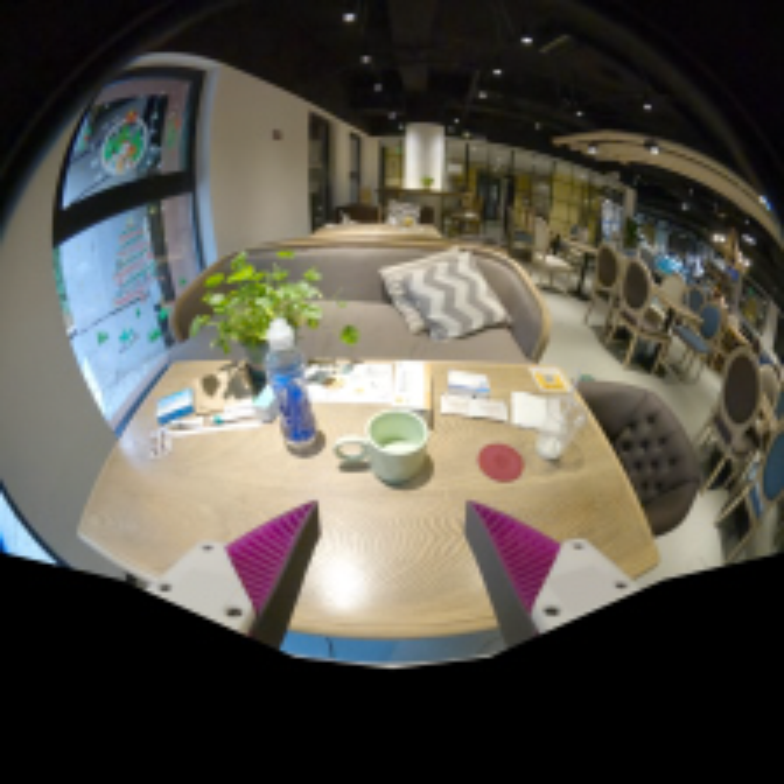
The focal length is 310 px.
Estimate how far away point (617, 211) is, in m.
4.218
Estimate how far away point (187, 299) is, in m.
1.215
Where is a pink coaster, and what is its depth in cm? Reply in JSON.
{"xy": [502, 460], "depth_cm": 53.5}
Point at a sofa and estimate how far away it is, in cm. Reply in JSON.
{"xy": [369, 316], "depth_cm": 146.9}
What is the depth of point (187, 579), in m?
0.065
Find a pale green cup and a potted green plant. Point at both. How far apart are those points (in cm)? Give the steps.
Pale green cup: at (397, 439), depth ≈ 54.8 cm
Potted green plant: at (253, 302), depth ≈ 60.1 cm
Offset across the image ≈ 42.0 cm
Depth offset = 60.1 − 54.8 = 5.3 cm
Total distance = √(offset across the image² + depth offset²) = √(42.0² + 5.3²) = 42.3 cm
